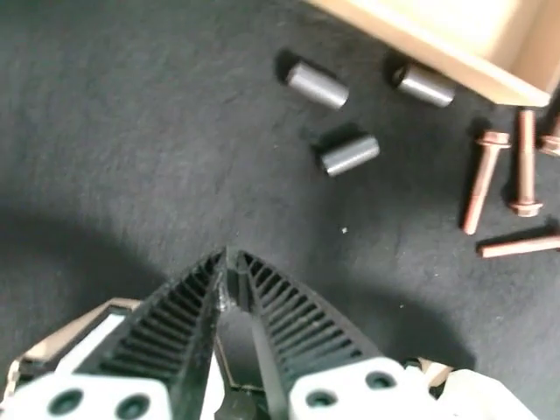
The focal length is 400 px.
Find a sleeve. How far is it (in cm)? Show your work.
Location: (349, 152)
Edges: (322, 168), (378, 142)
Size in pixels = sqrt((378 - 322)**2 + (168 - 142)**2) = 62 px
True size ~ 3.9 cm
Distance = focal length * true size / size in pixels = 400 * 3.9 / 62 = 25.2 cm
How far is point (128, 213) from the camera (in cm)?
25.5
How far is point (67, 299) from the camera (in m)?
0.27
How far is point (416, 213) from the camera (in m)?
0.27
